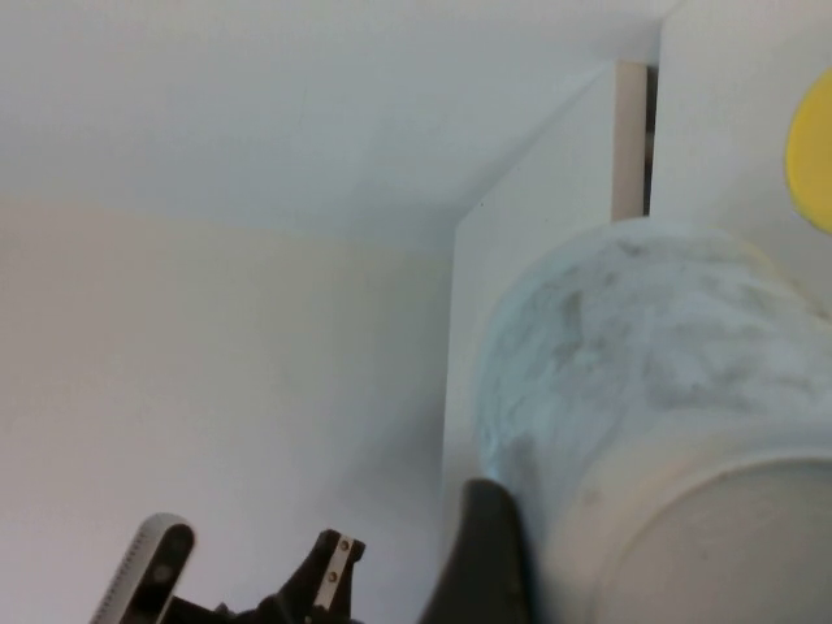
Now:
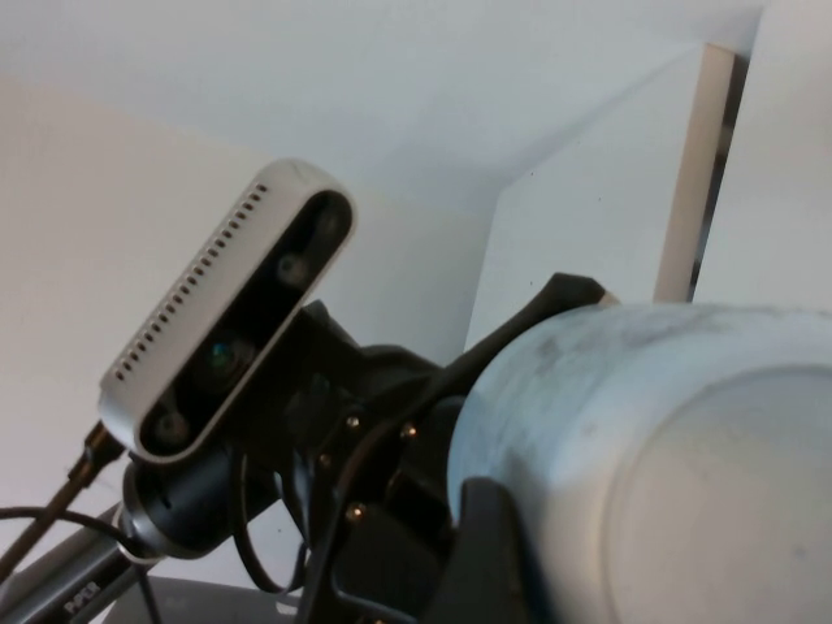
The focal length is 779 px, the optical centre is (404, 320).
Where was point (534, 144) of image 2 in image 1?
[480, 175]
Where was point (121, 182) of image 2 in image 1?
[89, 272]
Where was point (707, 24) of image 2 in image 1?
[616, 42]
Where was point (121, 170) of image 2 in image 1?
[87, 261]
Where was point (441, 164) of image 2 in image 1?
[395, 206]
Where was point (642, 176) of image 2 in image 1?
[580, 193]
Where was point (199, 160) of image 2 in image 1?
[162, 239]
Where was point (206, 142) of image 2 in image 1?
[165, 220]
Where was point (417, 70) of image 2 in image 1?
[355, 124]
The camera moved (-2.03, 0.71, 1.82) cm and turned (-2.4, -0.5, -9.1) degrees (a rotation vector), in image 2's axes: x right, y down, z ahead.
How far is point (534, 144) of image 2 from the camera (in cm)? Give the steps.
Same point in image 1: (480, 175)
Lens distortion: small
Corrected for the turn = (480, 175) rotated by (2.4, 0.5, 9.1) degrees = (512, 156)
Disparity in x = 512 - 534 = -22 px
Pixels from centre = 512 - 404 = 108 px
Depth = (focal length * move right - pixels from centre * move ahead) / disparity = (779 * (-2.03) - 108 * 1.82) / (-22) = (-1581.37 - 196.56) / (-22) = -1777.93 / (-22) = 80.8 cm
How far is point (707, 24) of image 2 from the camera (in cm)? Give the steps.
Same point in image 1: (616, 42)
Lens distortion: small
Corrected for the turn = (616, 42) rotated by (2.4, 0.5, 9.1) degrees = (671, 42)
Disparity in x = 671 - 707 = -36 px
Pixels from centre = 671 - 404 = 267 px
Depth = (focal length * move right - pixels from centre * move ahead) / disparity = (779 * (-2.03) - 267 * 1.82) / (-36) = (-1581.37 - 485.94) / (-36) = -2067.31 / (-36) = 57.4 cm
